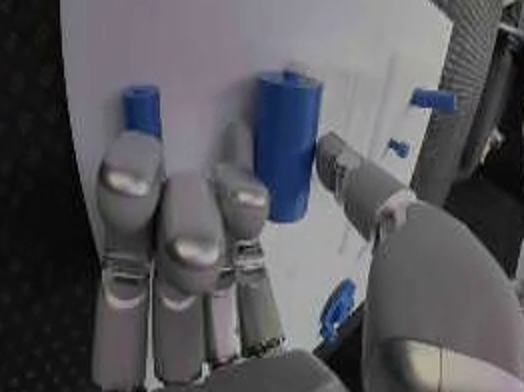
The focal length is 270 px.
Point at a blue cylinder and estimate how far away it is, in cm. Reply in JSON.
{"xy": [289, 103], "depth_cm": 11.5}
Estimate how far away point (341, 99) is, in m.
0.184
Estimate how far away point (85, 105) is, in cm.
8.2
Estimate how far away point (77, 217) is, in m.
0.098
